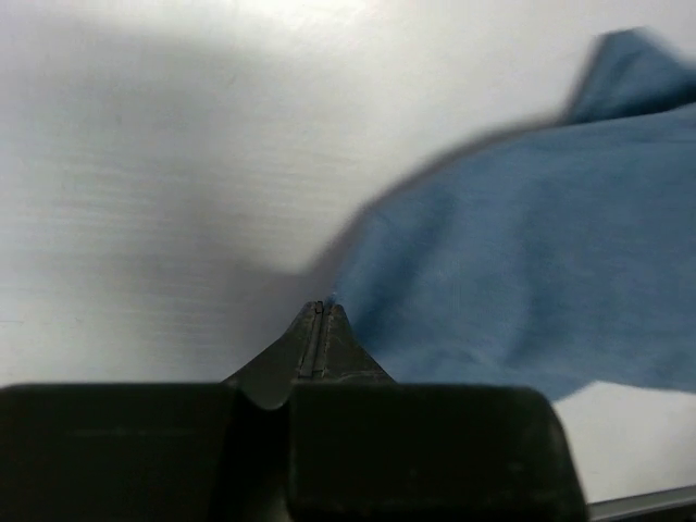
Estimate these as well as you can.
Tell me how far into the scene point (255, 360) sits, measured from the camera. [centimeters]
9.3 cm
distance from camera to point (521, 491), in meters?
0.030 m
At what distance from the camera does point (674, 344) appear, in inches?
7.0 in
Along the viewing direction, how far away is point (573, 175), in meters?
0.163 m
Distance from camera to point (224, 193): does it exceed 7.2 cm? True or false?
true
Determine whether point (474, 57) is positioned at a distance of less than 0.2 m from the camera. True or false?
true
